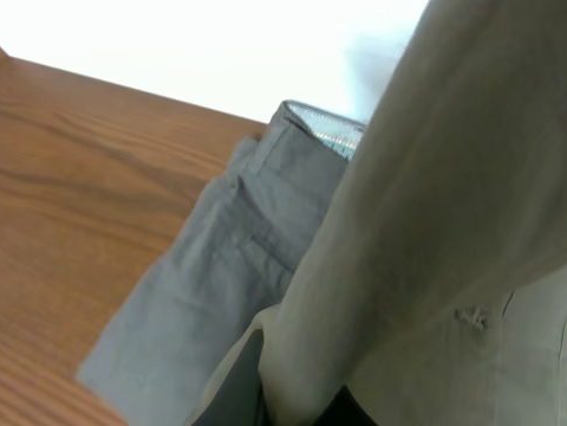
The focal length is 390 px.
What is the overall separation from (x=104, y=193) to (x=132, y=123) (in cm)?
8.2

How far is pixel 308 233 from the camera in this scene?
0.295 m

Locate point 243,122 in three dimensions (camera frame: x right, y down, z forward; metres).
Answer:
(-0.039, -0.088, 0.375)

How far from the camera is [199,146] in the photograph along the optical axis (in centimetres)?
37.3

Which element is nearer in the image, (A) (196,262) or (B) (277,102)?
(A) (196,262)

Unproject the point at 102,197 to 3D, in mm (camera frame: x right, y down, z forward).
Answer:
(-174, -15, 366)

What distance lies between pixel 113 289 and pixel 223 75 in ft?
0.672

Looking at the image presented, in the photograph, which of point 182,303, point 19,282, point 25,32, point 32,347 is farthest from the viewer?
point 25,32

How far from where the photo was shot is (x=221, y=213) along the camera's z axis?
0.290 m

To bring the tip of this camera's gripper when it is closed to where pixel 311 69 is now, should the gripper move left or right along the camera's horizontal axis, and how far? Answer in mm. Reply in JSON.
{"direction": "right", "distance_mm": 21}

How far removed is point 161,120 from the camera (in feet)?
1.292

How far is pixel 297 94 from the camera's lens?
0.304m

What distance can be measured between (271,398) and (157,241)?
288 mm

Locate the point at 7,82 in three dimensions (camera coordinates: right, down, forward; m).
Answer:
(-0.330, -0.156, 0.454)

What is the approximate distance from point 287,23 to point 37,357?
321 mm

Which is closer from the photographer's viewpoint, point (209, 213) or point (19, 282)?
point (209, 213)

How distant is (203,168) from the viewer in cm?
36.2

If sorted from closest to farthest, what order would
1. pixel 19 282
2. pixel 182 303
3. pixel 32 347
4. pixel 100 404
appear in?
pixel 182 303, pixel 100 404, pixel 32 347, pixel 19 282

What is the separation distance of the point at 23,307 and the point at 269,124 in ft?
0.872

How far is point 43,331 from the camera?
319 millimetres

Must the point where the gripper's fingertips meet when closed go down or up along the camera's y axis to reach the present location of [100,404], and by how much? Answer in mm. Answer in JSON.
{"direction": "down", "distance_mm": 111}

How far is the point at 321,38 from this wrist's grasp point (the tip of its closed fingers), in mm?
206

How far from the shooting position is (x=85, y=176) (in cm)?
37.9

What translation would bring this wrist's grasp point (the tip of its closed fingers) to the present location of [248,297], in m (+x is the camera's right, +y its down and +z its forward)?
(-0.024, 0.026, 0.177)

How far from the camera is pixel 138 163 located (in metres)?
0.376

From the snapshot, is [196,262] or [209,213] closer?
[196,262]

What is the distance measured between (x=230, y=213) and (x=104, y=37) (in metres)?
0.208
